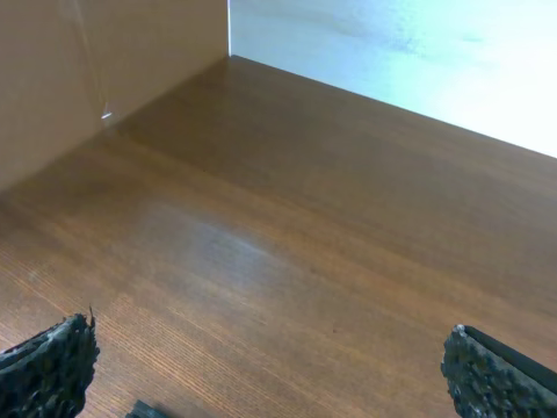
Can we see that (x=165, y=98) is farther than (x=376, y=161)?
Yes

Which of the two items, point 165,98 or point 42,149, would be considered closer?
point 42,149

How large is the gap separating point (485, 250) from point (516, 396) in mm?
534

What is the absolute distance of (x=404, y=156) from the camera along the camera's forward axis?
0.690 metres

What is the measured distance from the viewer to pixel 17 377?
6.8 centimetres

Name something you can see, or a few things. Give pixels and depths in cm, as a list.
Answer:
- brown wall [22, 94]: 51.0 cm

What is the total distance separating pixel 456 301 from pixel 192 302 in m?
0.327

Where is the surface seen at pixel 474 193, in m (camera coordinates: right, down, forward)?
(0.331, -0.026, 0.634)

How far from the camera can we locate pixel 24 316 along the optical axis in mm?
400

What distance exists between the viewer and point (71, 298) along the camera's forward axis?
421 mm

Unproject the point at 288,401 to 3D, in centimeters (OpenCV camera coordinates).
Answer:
(1.0, 18.9, 36.8)

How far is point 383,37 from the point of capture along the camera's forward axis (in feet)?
2.464

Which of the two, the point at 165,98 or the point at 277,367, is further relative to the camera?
the point at 165,98

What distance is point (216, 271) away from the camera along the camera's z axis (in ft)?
1.537

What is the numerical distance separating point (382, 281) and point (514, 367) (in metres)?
0.424

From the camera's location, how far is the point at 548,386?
0.065 meters

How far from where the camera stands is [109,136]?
64.2cm

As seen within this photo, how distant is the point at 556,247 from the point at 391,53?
464 millimetres
